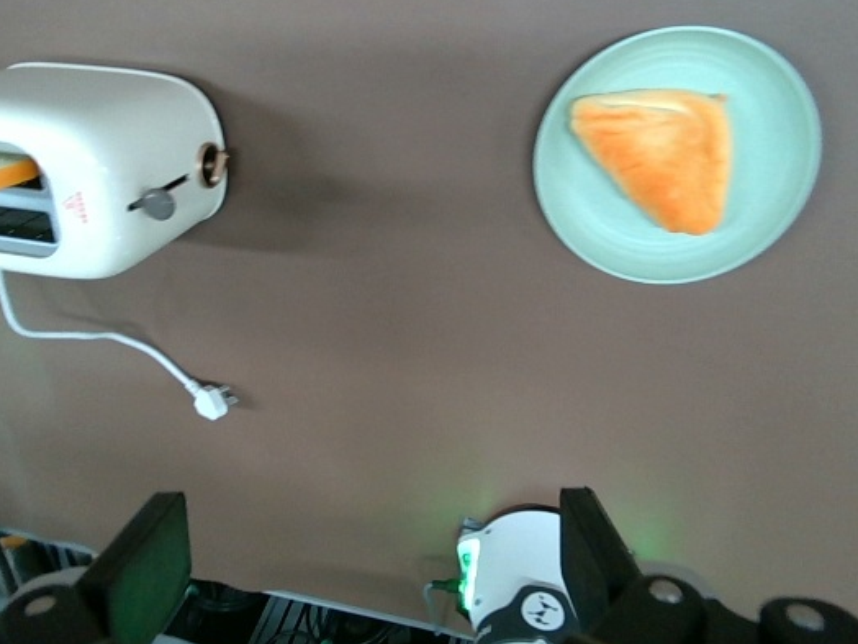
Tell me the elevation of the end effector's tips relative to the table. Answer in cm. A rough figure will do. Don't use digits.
forty centimetres
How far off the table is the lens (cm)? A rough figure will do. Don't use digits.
fifty-one centimetres
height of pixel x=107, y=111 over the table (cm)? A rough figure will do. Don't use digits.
twelve centimetres
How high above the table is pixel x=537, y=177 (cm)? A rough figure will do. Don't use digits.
two centimetres
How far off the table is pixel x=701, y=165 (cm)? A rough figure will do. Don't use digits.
three centimetres
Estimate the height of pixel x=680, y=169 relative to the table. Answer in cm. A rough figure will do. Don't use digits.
four centimetres
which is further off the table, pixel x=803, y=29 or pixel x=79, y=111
pixel x=79, y=111
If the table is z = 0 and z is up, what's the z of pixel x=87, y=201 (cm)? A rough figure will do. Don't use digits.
sixteen centimetres
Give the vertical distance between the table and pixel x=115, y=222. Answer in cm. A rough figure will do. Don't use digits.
sixteen centimetres
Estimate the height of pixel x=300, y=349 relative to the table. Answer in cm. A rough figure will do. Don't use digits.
zero centimetres
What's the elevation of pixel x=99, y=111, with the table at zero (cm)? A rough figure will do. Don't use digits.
twelve centimetres
